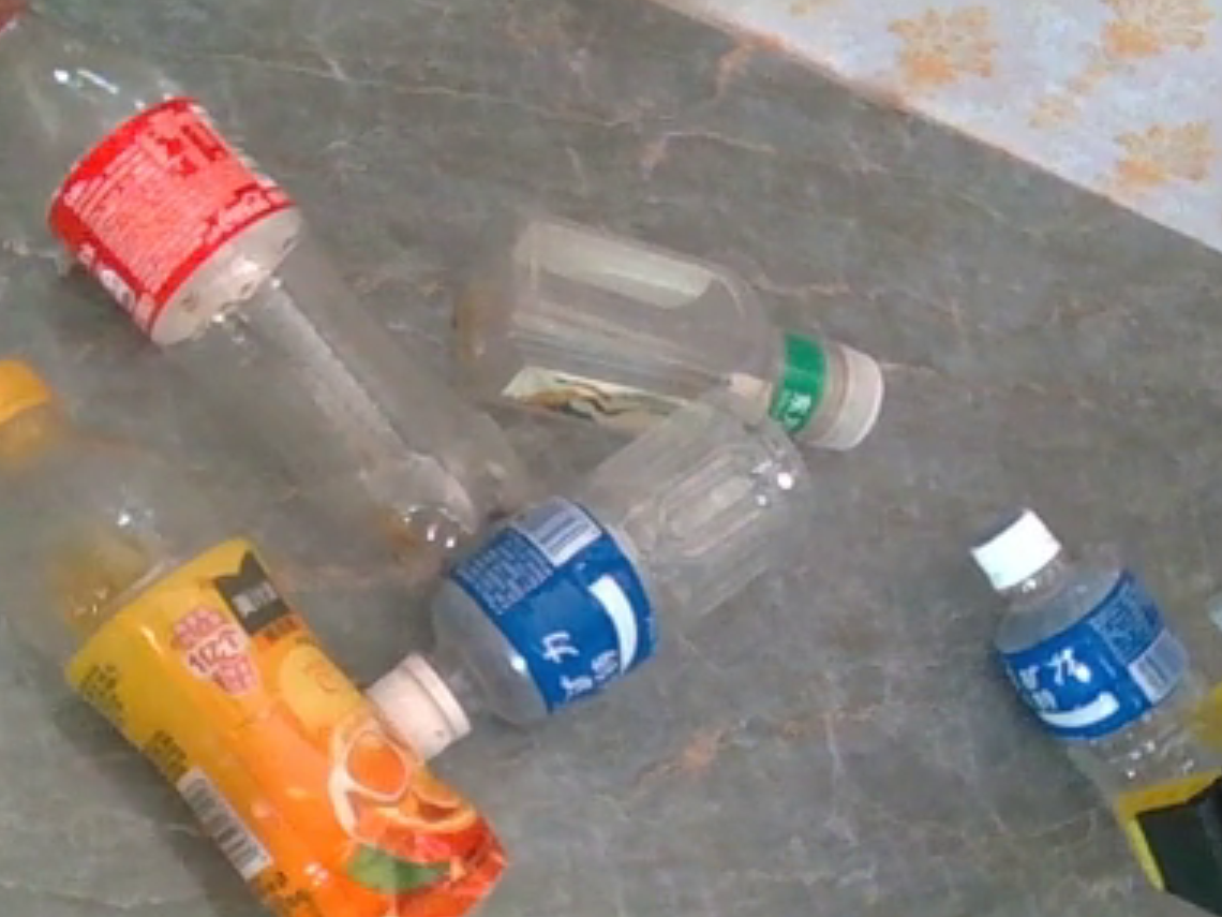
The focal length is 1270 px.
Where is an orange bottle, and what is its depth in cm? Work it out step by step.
Pixel: (162, 616)
Edges: (121, 729), (279, 592)
Size in the image = √((279 - 121)² + (729 - 592)²) = 209 px
Actual size ≈ 5.6 cm
Distance = focal length × actual size / size in the image = 1270 × 5.6 / 209 = 34.0 cm
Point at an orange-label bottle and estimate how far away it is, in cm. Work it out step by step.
Pixel: (213, 674)
Edges: (209, 836), (369, 701)
Size in the image = √((369 - 209)² + (836 - 701)²) = 209 px
Actual size ≈ 5.7 cm
Distance = focal length × actual size / size in the image = 1270 × 5.7 / 209 = 34.6 cm
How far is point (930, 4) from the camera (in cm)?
57.6
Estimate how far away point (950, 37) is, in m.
0.59
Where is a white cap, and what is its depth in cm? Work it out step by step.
Pixel: (419, 706)
Edges: (390, 670), (449, 746)
Size in the image = √((449 - 390)² + (746 - 670)²) = 96 px
Actual size ≈ 3.0 cm
Distance = focal length × actual size / size in the image = 1270 × 3.0 / 96 = 39.7 cm
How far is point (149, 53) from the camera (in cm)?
44.9
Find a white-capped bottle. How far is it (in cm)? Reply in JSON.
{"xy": [590, 326], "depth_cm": 43.1}
